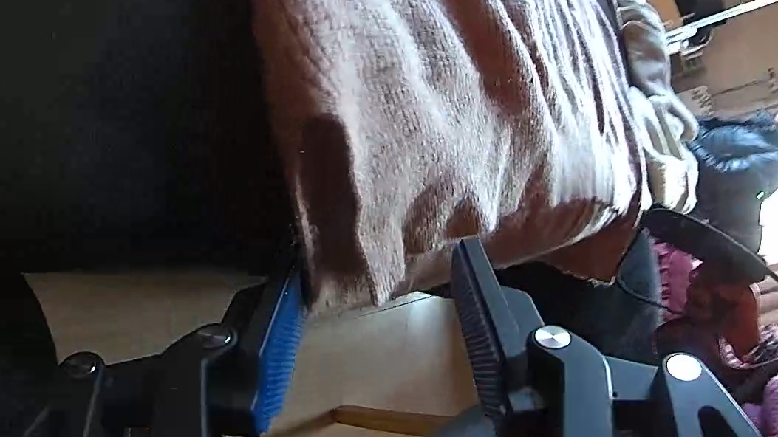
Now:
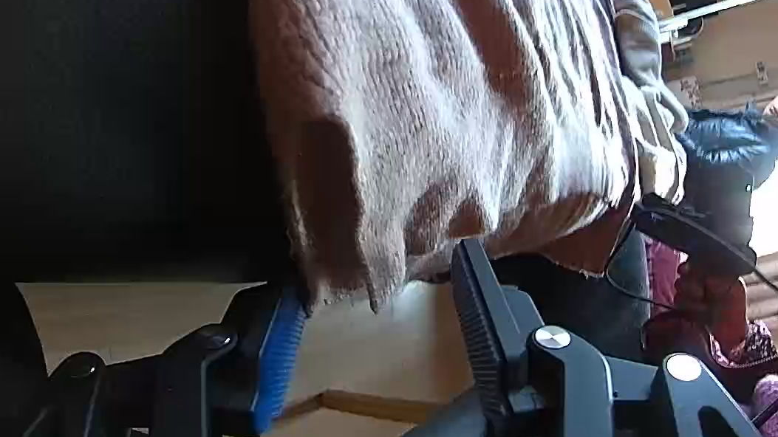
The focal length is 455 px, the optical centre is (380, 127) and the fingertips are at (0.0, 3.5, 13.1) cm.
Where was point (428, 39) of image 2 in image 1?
[422, 48]
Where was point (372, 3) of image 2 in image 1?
[365, 14]
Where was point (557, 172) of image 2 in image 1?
[557, 177]
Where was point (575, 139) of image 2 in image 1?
[576, 146]
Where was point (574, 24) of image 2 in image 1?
[575, 35]
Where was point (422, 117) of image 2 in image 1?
[415, 120]
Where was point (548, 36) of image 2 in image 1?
[547, 46]
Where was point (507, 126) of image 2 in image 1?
[504, 132]
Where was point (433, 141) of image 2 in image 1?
[427, 143]
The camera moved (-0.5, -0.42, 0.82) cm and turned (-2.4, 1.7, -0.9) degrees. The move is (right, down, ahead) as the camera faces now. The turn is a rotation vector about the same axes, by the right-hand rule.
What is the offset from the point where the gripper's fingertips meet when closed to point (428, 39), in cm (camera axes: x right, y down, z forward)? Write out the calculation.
In image 1: (422, 48)
Lens distortion: small
Corrected for the turn = (422, 48) rotated by (2.4, -1.7, 0.9) degrees = (410, 29)
Parallax in x = 410 - 428 = -18 px
Pixels from centre = 410 - 380 = 30 px
Depth = (focal length * move right - pixels from centre * move ahead) / parallax = (455 * (-0.5) - 30 * 0.82) / (-18) = (-227.5 - 24.6) / (-18) = -252.1 / (-18) = 14.0 cm
Right of the camera = (x - centre x) * depth / focal length = (428 - 380) * 14.0 / 455 = 1.5 cm
Down from the camera = (y - centre y) * depth / focal length = (39 - 127) * 14.0 / 455 = -2.7 cm
From the fingertips = (right, down, depth) - fingertips = (1.5, -2.7, 14.0) - (0.0, 3.5, 13.1) = (1.5, -6.2, 0.9) cm
Is that point where the fingertips would close? no
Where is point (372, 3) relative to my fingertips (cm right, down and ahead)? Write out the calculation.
In image 1: (365, 14)
Lens distortion: small
Corrected for the turn = (365, 14) rotated by (2.4, -1.7, 0.9) degrees = (353, -7)
Parallax in x = 353 - 372 = -19 px
Pixels from centre = 353 - 380 = -27 px
Depth = (focal length * move right - pixels from centre * move ahead) / parallax = (455 * (-0.5) - (-27) * 0.82) / (-19) = (-227.5 - (-22.14)) / (-19) = -205.36 / (-19) = 10.8 cm
Right of the camera = (x - centre x) * depth / focal length = (372 - 380) * 10.8 / 455 = -0.2 cm
Down from the camera = (y - centre y) * depth / focal length = (3 - 127) * 10.8 / 455 = -2.9 cm
From the fingertips = (right, down, depth) - fingertips = (-0.2, -2.9, 10.8) - (0.0, 3.5, 13.1) = (-0.2, -6.4, -2.3) cm
Is that point where the fingertips would close? no
